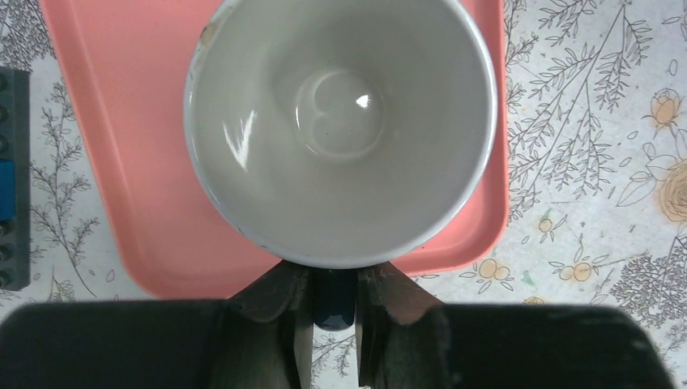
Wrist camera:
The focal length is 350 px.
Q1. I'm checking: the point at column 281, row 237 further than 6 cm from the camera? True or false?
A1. True.

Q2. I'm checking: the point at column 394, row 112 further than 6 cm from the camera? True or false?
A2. True.

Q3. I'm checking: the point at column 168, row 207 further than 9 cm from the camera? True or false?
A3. True.

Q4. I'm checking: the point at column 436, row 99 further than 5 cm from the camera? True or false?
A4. True.

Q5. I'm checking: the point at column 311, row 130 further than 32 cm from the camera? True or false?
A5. False.

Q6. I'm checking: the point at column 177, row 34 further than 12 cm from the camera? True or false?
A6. True.

